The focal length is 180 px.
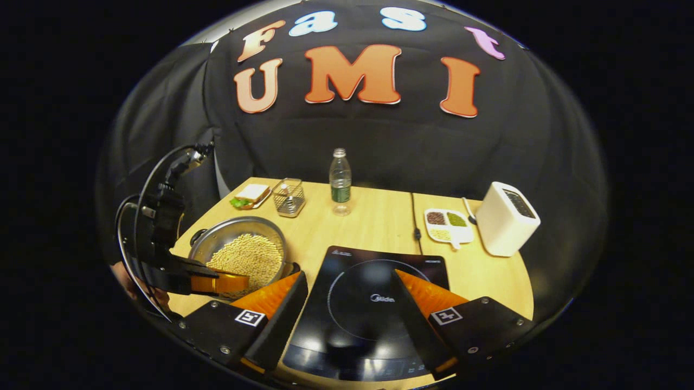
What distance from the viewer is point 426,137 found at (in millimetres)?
494

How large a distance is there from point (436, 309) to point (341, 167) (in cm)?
42.7

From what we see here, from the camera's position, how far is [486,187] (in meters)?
0.541

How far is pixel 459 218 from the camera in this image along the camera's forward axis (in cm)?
47.5

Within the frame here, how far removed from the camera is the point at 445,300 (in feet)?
0.262

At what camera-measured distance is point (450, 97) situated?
15.09 inches

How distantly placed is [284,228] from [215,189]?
0.668 metres

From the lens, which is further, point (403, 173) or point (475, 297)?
point (403, 173)

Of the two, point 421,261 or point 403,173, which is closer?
point 421,261

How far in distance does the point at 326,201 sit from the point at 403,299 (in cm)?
50.7

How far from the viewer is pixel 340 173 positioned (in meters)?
0.465

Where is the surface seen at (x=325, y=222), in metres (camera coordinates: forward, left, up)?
(0.496, 0.065, -0.078)

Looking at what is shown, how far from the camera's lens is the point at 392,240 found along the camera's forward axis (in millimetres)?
426

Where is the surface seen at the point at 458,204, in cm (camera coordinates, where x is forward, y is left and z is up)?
(56.8, -42.6, -2.3)

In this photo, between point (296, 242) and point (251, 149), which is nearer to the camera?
point (296, 242)

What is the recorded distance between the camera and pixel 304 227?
47.5 centimetres

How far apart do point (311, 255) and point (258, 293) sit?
303mm

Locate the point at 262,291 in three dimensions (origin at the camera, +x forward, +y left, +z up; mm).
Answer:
(97, 62, -75)

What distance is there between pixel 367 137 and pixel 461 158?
0.344m

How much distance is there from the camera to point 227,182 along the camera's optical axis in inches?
30.74

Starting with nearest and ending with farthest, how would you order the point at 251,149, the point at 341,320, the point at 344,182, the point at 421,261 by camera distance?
the point at 341,320, the point at 421,261, the point at 344,182, the point at 251,149

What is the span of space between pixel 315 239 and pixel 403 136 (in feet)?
1.474

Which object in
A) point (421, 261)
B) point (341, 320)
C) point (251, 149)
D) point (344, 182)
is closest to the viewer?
point (341, 320)
